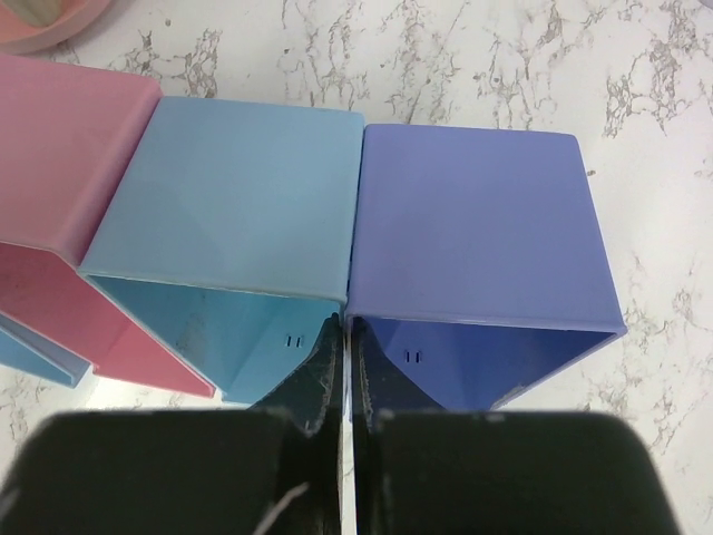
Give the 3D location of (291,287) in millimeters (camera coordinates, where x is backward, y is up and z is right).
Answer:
(-113, -5, -16)

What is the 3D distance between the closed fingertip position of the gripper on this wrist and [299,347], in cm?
12.6

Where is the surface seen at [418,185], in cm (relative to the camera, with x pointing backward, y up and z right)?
(-13.3, 2.5, 2.0)

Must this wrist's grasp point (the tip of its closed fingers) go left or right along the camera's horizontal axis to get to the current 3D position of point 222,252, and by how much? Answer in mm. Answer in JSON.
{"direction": "left", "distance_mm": 34}

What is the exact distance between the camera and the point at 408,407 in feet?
0.25

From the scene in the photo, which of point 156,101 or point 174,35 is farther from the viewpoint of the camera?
point 174,35

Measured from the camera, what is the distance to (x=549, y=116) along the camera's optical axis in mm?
342

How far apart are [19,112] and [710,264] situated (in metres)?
0.46

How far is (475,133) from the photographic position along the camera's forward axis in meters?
0.14

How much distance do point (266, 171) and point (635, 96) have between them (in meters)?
0.35

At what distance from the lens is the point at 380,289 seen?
11.7 cm

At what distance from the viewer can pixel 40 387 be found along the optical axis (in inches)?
11.90

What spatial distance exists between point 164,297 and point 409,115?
23.4 centimetres

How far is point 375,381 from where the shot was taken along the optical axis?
0.297ft

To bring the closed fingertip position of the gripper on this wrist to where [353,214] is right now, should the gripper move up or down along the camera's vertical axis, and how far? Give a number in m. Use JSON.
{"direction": "up", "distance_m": 0.036}

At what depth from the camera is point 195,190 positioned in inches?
4.95

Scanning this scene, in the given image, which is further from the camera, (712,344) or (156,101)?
(712,344)

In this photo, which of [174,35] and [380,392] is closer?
[380,392]

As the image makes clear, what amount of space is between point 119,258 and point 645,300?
1.272ft

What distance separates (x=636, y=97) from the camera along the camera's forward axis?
35.1cm

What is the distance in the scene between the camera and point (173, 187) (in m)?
0.13

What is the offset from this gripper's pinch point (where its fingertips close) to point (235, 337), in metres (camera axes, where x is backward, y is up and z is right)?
(-0.103, -0.019, -0.067)

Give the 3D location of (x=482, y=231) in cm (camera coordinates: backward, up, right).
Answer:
(-12.6, 1.1, 3.7)

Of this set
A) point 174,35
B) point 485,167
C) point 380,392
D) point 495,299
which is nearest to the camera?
point 380,392

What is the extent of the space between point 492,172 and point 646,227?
293mm

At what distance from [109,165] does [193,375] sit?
0.553ft

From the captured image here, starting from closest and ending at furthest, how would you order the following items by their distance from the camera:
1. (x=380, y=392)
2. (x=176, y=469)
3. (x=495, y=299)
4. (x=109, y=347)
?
(x=176, y=469) → (x=380, y=392) → (x=495, y=299) → (x=109, y=347)
